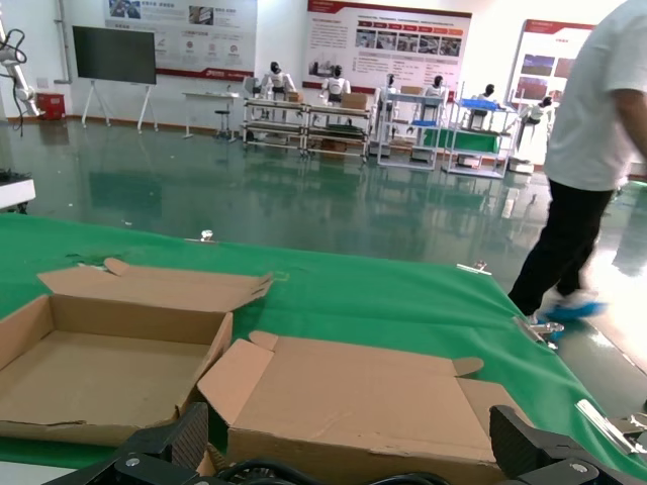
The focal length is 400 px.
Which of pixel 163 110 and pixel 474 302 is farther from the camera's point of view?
pixel 163 110

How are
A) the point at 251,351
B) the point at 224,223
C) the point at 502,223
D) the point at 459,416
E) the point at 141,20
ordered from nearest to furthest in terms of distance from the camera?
the point at 459,416 → the point at 251,351 → the point at 224,223 → the point at 502,223 → the point at 141,20

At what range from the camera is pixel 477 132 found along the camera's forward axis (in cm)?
621.2

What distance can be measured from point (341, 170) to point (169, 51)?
3758 millimetres

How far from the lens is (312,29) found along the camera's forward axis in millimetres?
6640

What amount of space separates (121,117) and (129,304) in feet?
25.292

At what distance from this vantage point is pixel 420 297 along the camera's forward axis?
71.9cm

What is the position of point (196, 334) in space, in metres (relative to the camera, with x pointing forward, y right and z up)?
(0.520, -0.170, -0.118)

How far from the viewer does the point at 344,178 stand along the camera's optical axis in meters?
5.472

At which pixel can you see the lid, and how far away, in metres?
[354, 388], 0.429 metres

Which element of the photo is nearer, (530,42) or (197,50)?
(530,42)

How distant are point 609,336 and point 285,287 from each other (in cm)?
242.3

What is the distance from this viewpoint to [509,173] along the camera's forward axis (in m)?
6.762

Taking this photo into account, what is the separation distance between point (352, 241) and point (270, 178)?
6.971 feet

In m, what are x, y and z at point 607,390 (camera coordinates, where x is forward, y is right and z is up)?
(1.858, 1.335, -0.690)

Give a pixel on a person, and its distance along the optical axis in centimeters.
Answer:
(591,152), 161.3 centimeters

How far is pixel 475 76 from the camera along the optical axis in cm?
647.2

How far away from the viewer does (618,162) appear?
1595 millimetres

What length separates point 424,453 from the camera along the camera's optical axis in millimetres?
328
